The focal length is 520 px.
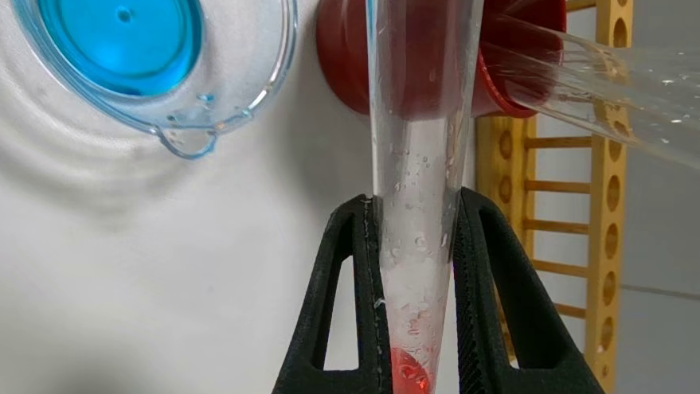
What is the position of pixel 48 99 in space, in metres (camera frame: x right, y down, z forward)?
(-0.096, -0.031, 0.172)

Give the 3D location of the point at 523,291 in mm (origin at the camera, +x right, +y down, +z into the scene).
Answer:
(36, 20, 104)

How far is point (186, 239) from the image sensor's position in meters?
0.207

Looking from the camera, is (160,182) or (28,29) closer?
(28,29)

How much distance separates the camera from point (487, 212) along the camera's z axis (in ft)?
0.410

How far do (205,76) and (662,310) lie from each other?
1.520 feet

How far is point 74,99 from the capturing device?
6.98 inches

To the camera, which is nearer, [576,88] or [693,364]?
[576,88]

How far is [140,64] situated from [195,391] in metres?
0.129

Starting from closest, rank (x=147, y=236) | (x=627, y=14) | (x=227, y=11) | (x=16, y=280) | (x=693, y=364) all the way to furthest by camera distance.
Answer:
(x=16, y=280)
(x=147, y=236)
(x=227, y=11)
(x=627, y=14)
(x=693, y=364)

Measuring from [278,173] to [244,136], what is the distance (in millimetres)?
23

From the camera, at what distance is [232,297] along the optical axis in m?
0.223

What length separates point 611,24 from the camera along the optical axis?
0.283 metres

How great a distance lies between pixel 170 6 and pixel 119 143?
0.177 ft

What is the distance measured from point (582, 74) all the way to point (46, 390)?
0.234 m

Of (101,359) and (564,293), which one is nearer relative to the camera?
(101,359)

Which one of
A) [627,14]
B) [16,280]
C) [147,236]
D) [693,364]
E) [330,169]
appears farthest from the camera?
[693,364]

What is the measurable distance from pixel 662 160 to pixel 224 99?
41.6 cm

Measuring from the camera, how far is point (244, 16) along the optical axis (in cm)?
22.2

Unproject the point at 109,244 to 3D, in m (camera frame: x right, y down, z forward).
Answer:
(-0.085, 0.017, 0.186)

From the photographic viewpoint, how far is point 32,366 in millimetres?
170

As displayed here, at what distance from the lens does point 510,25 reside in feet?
0.756

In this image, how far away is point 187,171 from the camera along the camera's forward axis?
0.206m
